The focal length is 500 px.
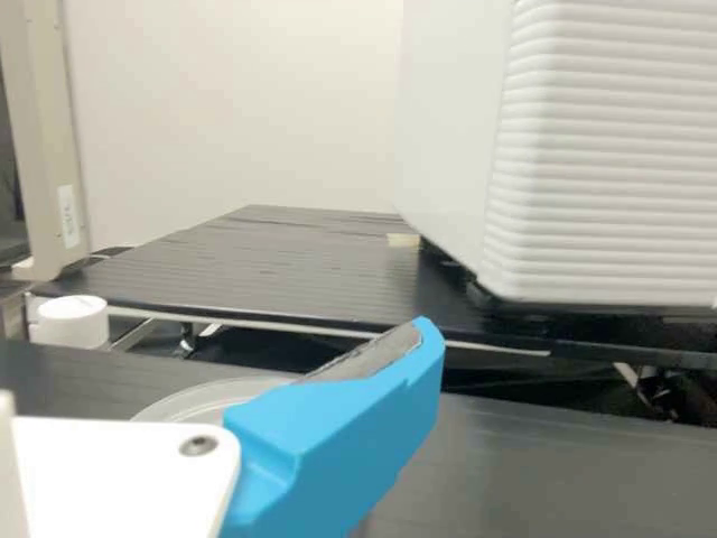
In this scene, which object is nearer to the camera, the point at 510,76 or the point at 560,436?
the point at 560,436

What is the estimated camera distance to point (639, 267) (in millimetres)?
278

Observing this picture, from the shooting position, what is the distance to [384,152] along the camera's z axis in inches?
37.75

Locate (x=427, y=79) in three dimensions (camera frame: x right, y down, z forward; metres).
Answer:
(0.063, -0.173, 0.463)

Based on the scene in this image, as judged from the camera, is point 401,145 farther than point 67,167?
Yes

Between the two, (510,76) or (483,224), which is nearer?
(510,76)

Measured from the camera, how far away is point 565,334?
35.4 cm

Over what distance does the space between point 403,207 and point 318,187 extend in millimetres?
449

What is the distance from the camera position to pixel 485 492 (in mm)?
187

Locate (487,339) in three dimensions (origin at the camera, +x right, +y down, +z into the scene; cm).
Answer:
(9.1, 4.9, 35.3)

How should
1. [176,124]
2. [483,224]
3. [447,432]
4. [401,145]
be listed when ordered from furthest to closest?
[176,124] > [401,145] > [483,224] > [447,432]

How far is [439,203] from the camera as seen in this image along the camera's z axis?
0.41 metres

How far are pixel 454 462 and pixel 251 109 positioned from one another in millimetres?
894

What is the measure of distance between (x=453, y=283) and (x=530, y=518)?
0.31 metres

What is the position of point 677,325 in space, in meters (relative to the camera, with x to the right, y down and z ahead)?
(0.234, 0.042, 0.372)

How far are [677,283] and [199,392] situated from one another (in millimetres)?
258

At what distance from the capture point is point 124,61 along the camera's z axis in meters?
0.99

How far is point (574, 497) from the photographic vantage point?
187 millimetres

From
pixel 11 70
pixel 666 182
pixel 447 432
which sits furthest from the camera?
pixel 11 70

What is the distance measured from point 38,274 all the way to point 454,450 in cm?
34.7

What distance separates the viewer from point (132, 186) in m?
1.05

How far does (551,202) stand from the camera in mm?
265

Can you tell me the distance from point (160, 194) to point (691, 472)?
40.42 inches
